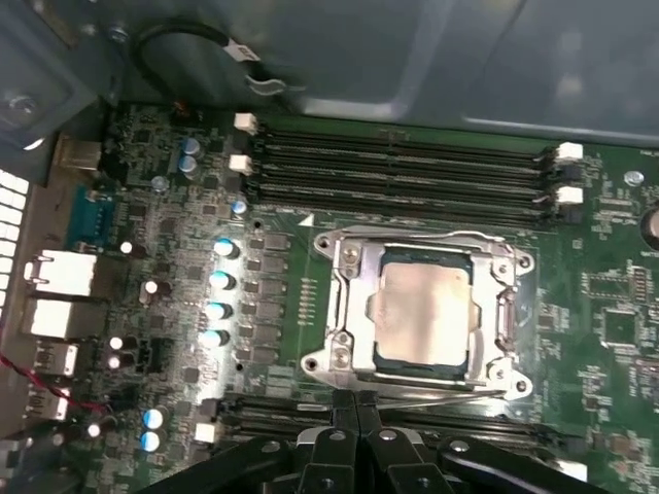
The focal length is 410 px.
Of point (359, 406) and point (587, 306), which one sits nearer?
point (359, 406)

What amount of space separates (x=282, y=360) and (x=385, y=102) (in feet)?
0.422

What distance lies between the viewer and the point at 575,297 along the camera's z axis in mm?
188

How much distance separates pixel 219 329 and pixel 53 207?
0.087m

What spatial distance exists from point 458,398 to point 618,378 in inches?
2.91

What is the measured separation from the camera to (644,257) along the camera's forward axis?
0.190 meters

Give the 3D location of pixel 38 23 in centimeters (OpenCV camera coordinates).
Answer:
(-8.6, -6.8, 12.1)

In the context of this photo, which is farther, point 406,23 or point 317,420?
point 317,420

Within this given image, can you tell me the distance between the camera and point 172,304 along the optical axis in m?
0.188

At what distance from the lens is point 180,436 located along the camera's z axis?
0.587ft

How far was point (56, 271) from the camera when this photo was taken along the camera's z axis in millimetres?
161

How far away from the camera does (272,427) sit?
0.556ft

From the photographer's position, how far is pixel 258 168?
188mm

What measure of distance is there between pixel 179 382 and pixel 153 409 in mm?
15

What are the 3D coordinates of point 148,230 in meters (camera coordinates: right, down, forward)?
(-0.085, -0.010, 0.193)

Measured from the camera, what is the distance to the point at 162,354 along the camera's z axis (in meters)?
0.185

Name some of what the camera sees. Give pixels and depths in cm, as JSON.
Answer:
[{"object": "square cpu", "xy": [424, 314], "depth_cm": 17.9}, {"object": "silvery cpu cover", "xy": [355, 310], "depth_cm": 18.1}]
